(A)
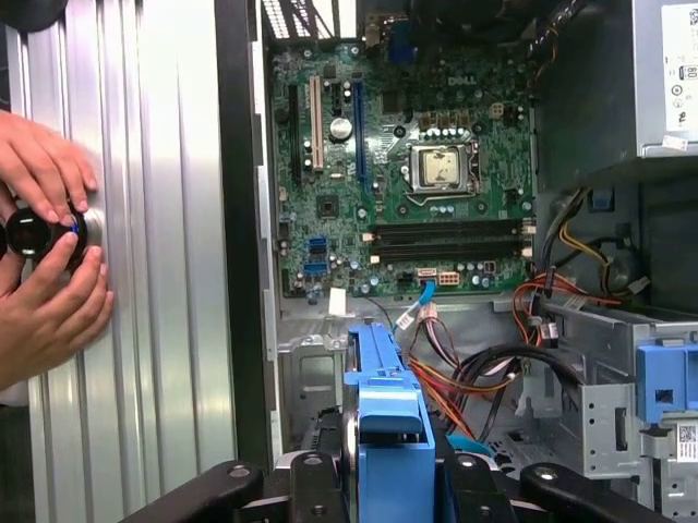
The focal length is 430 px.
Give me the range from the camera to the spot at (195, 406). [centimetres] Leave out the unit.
44.0
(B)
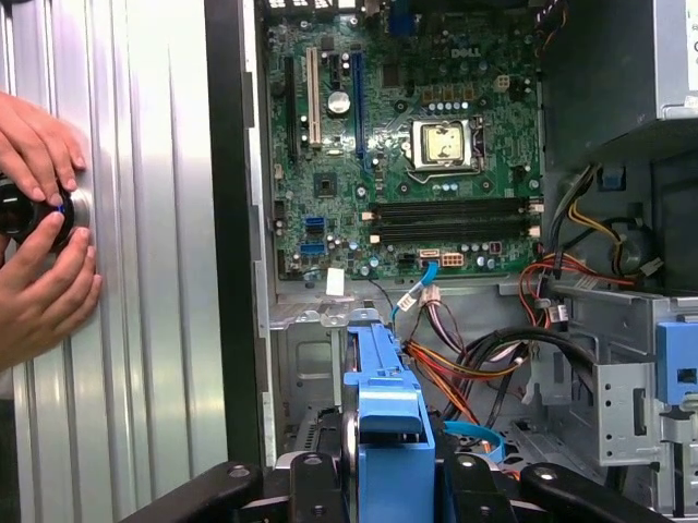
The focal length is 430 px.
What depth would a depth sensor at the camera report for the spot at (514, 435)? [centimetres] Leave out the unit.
39.6
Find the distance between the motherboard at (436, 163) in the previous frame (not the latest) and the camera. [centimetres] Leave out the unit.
40.8
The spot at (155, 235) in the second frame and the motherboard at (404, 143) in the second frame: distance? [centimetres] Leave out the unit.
25.4
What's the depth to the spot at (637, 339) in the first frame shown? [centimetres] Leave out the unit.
27.0
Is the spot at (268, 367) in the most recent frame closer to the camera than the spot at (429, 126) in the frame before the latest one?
Yes.
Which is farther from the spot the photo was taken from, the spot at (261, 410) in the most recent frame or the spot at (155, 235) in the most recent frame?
spot at (155, 235) in the most recent frame
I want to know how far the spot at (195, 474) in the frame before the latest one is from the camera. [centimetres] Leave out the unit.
44.1
